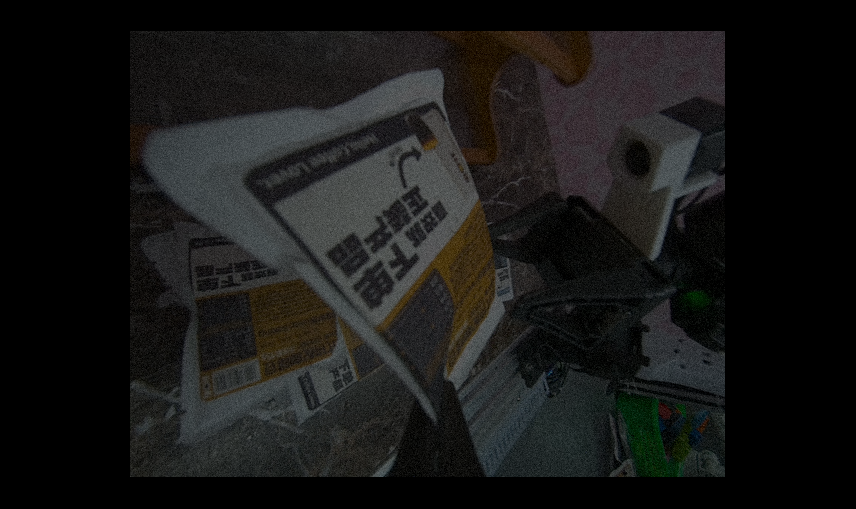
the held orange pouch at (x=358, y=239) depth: 7.0 cm
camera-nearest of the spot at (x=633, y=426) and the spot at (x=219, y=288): The spot at (x=219, y=288)
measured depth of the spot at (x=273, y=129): 6.7 cm
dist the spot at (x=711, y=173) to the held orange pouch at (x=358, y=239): 19.6 cm
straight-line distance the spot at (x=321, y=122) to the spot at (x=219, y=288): 13.9 cm
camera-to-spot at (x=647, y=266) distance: 16.4 cm
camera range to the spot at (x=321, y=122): 7.6 cm
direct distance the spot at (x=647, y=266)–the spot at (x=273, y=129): 21.7 cm
